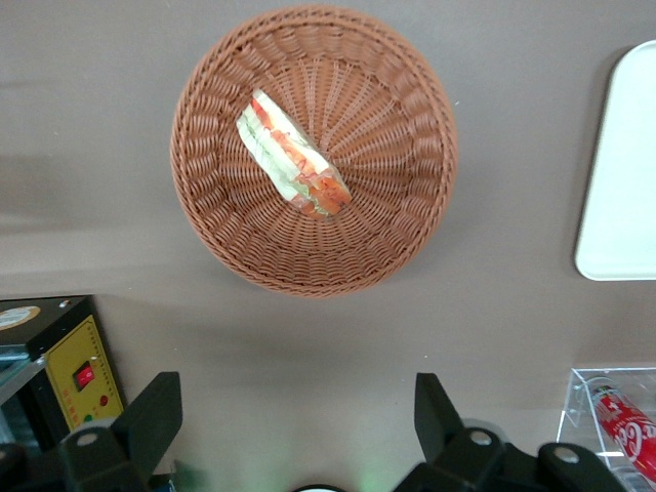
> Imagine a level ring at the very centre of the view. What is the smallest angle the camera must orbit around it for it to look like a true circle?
around 20 deg
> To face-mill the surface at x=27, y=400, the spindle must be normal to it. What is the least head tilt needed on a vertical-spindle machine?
around 11 deg
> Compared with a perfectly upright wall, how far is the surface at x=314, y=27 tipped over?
around 33 deg
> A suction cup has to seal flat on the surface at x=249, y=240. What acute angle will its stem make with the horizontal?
around 27 deg
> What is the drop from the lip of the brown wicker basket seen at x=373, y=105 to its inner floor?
around 4.4 cm
